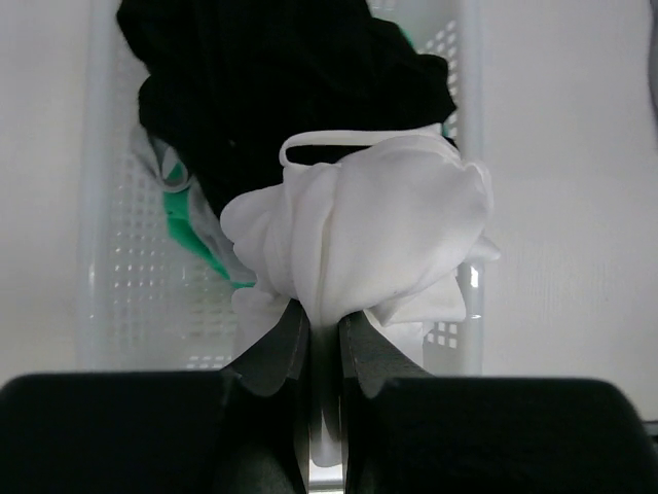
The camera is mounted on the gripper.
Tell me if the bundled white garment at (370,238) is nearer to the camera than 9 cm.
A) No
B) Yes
A)
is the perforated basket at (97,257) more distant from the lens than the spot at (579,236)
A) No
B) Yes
A)
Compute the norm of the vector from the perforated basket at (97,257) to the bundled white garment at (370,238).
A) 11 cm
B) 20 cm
B)
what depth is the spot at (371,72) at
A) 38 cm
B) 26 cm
B)
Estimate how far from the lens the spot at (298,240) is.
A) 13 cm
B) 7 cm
A)
